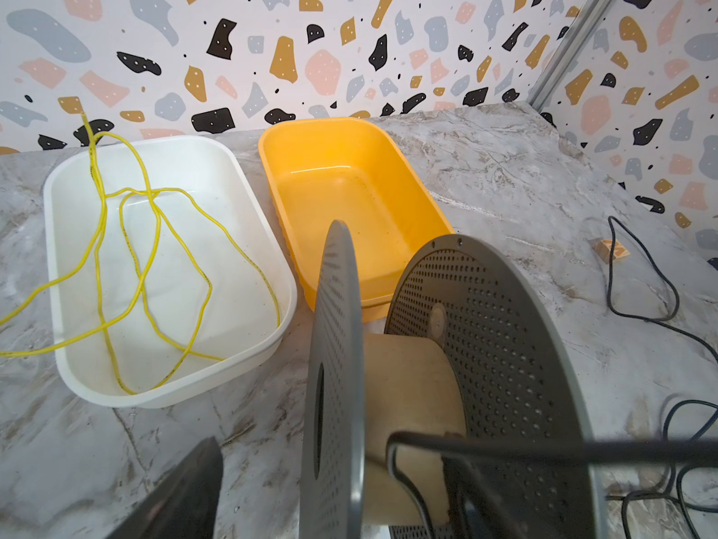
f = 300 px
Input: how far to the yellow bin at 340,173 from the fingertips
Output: 380 millimeters.
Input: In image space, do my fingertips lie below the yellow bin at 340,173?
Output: Yes.
